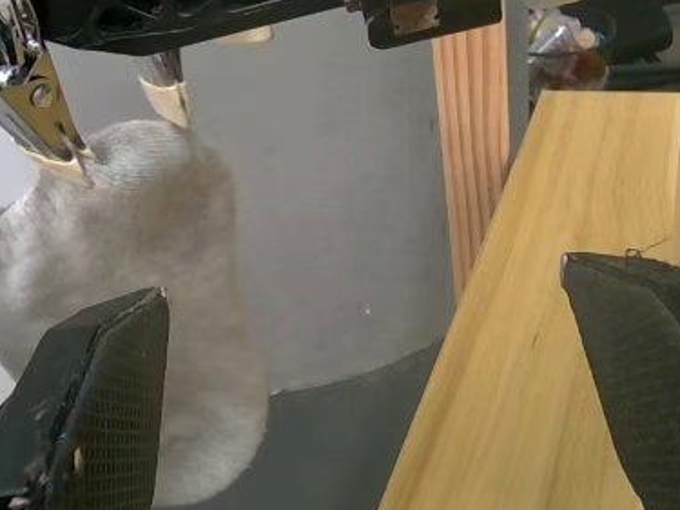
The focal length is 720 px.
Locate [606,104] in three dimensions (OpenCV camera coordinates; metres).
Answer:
(0.232, -0.131, 0.633)

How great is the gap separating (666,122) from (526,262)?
0.671 ft

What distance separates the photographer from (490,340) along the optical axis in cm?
43.0

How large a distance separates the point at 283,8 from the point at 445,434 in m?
0.295

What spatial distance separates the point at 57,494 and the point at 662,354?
63mm

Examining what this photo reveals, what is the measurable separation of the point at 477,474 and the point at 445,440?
0.029 metres

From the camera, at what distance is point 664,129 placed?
577 mm

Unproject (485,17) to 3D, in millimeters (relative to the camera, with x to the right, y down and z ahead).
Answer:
(28, -46, 139)

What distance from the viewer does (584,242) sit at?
1.589 ft

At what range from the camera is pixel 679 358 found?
7.6 centimetres

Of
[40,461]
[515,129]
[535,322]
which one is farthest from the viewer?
[515,129]

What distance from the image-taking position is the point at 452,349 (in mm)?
433

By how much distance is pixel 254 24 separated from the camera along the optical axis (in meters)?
0.133

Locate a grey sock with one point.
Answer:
[124, 274]

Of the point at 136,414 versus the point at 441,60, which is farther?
the point at 441,60

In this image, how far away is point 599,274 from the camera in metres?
0.098

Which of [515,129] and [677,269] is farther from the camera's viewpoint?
[515,129]

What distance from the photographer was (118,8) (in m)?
0.125
